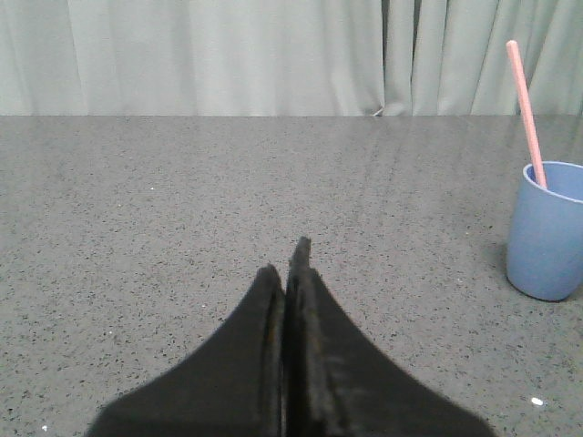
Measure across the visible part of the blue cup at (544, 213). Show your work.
Real size ≈ 12.1 cm
Edges: (544, 162), (544, 299)
Size in pixels = 299 − 162 = 137 px
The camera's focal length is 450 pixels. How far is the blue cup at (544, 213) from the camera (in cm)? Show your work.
Depth = focal length × real size / size in pixels = 450 × 12.1 / 137 = 39.7 cm
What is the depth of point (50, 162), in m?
0.603
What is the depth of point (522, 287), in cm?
40.0
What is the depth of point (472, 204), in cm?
55.1
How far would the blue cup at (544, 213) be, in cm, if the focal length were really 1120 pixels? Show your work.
Depth = focal length × real size / size in pixels = 1120 × 12.1 / 137 = 98.9 cm
